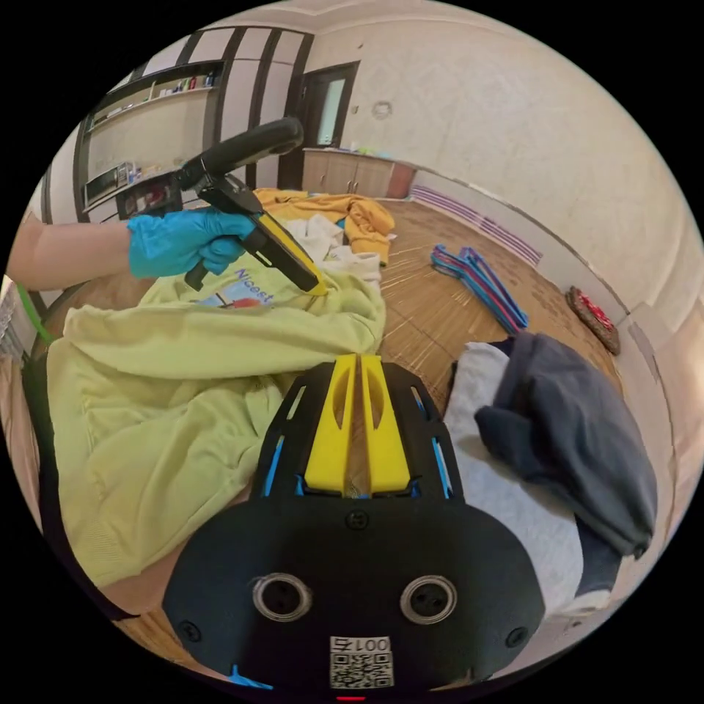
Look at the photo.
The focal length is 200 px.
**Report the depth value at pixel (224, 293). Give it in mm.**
346

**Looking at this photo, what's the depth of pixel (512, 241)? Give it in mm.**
1396

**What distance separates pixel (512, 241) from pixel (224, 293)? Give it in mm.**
2238

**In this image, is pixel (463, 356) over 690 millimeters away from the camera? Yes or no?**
no

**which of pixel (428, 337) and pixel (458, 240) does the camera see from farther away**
pixel (458, 240)

